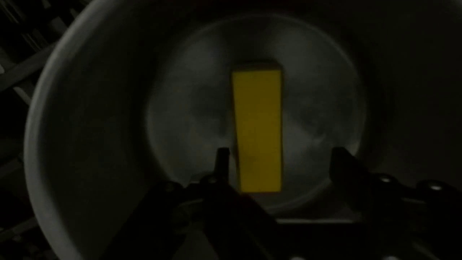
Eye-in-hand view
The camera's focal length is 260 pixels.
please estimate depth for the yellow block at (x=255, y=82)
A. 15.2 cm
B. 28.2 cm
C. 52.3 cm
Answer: A
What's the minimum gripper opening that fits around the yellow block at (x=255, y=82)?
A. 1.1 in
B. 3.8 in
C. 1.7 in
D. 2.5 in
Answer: A
